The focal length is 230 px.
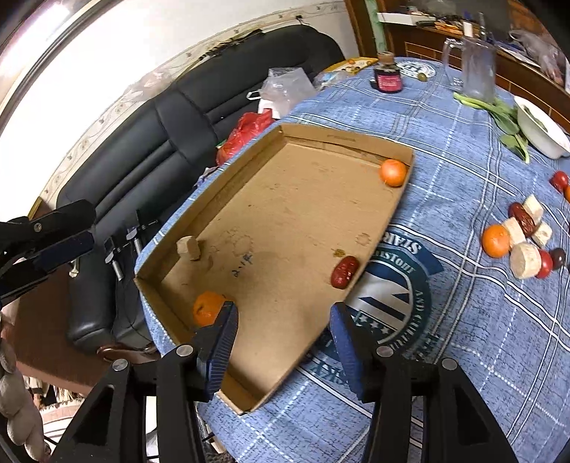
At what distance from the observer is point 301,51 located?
0.935 meters

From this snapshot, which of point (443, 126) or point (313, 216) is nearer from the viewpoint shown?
point (313, 216)

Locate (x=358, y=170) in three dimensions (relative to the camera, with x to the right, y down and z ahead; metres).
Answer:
(0.092, -0.077, 0.269)

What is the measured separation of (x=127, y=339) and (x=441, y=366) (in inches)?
42.30

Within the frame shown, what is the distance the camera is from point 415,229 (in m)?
0.203

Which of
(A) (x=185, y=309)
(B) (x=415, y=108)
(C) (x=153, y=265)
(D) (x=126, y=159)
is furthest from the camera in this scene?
(D) (x=126, y=159)

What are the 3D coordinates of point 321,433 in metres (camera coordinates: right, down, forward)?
(0.031, 0.162, 0.129)

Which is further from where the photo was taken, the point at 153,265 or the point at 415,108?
the point at 415,108

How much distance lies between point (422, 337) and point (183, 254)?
0.851 ft

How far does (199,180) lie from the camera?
96.4cm

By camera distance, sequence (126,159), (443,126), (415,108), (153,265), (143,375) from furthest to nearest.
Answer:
(126,159) > (415,108) > (443,126) > (153,265) > (143,375)

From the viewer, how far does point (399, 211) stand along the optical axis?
0.220m

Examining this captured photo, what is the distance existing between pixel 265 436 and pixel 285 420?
0.024 metres

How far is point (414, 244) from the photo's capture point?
0.197 metres

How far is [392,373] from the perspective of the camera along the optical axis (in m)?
0.060

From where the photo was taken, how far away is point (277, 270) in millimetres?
223

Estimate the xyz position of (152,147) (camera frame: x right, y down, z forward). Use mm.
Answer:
(-614, -404, 885)

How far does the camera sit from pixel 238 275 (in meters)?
0.230

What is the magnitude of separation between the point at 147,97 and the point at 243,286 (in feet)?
3.740

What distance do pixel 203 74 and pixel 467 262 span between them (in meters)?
1.182

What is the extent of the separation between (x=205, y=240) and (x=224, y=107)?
2.985 ft

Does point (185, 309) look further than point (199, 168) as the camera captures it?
No

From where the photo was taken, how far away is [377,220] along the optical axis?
22.3cm
